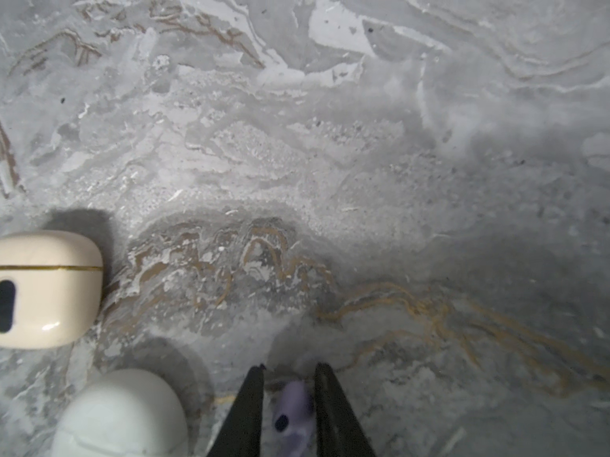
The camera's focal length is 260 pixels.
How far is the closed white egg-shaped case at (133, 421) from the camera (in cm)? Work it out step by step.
Actual span: about 4.4 cm
Edges: (60, 421), (185, 421)
Apparent span = 185 - 60 = 125 px
Depth = focal length * actual span / apparent span = 260 * 4.4 / 125 = 9.2 cm
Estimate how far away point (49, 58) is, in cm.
15.1
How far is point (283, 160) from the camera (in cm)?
11.4
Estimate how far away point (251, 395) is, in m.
0.077
